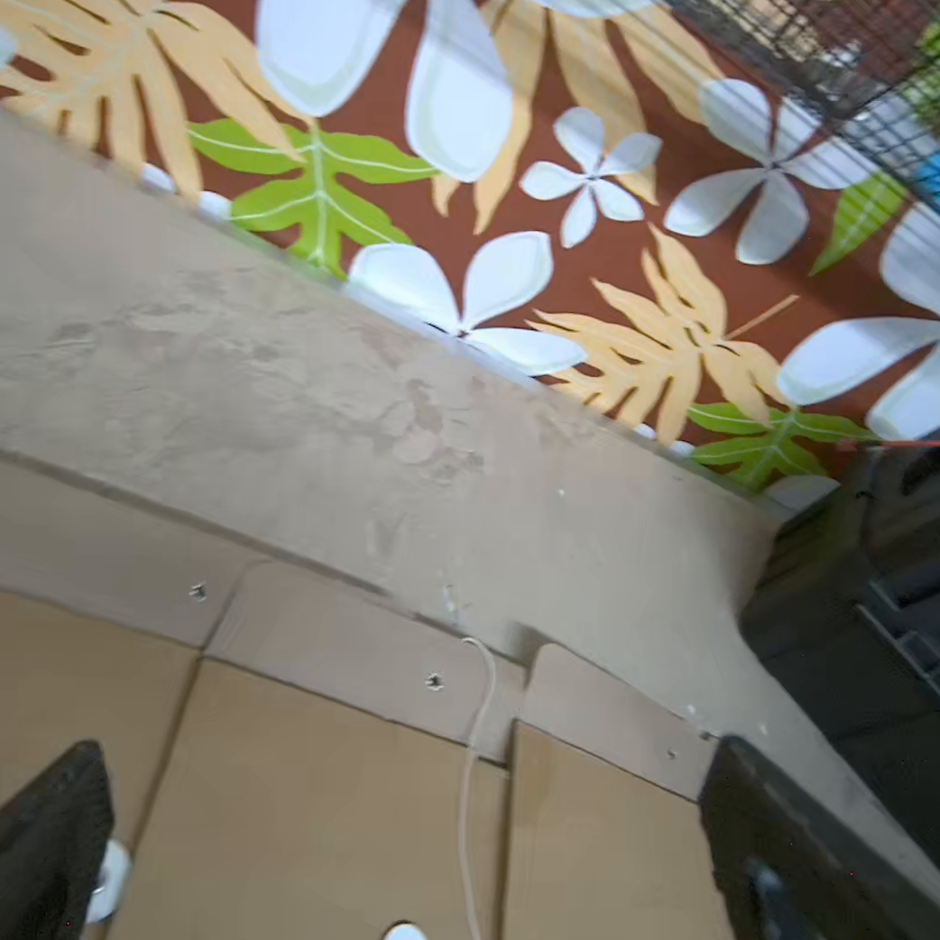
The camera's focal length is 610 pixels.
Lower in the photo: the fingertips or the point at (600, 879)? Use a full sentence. In the photo, the point at (600, 879) appears lower than the fingertips.
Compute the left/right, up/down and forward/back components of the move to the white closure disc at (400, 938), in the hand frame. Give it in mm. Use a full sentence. Relative to the gripper's fingertips, the white closure disc at (400, 938) is positioned 7 mm to the left, 206 mm down and 75 mm forward.
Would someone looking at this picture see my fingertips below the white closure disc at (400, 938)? No.
